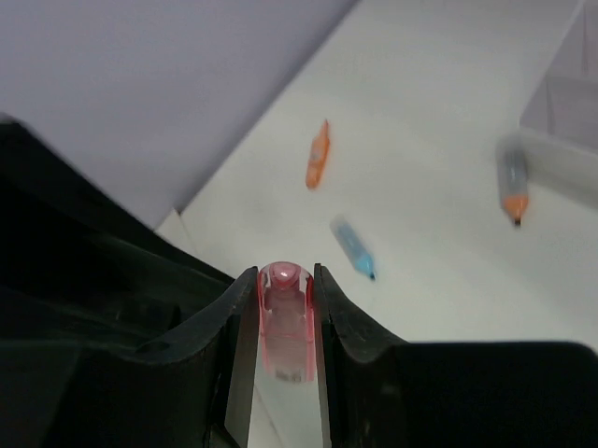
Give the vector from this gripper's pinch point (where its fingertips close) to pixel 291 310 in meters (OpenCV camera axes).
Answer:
(0.001, 0.017, 0.009)

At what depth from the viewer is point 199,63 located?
0.62 metres

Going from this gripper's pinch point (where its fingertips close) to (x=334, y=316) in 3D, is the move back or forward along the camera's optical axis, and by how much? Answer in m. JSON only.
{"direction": "back", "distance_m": 0.058}

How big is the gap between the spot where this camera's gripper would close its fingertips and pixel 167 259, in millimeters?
48

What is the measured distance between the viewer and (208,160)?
2.405 ft

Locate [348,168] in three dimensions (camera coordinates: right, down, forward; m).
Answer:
(0.067, -0.081, 0.516)

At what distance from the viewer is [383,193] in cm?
46.5

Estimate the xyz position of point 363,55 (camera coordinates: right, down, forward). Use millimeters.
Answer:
(102, -275, 590)

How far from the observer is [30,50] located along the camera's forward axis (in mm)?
505

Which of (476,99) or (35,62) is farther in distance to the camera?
(35,62)

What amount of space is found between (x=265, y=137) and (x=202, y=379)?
0.63 meters

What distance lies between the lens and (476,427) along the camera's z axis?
0.096ft

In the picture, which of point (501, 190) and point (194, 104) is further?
point (194, 104)

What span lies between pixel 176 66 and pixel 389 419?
668 mm

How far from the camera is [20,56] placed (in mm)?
503

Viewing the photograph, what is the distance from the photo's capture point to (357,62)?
593 mm

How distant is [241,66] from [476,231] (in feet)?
1.61

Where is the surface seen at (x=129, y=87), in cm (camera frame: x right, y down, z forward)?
(-27.6, -22.5, 58.9)

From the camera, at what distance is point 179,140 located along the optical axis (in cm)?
68.2

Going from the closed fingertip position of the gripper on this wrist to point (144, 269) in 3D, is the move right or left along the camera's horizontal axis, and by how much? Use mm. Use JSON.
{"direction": "left", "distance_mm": 59}

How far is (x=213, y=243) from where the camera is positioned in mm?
633

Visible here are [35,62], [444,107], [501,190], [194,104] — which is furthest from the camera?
[194,104]

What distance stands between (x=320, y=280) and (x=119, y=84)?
0.60 meters

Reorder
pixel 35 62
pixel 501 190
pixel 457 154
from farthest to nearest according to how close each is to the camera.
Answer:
pixel 35 62, pixel 457 154, pixel 501 190

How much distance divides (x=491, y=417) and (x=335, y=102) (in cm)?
59.8

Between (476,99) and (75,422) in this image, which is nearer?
(75,422)

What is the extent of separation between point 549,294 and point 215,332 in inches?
13.31
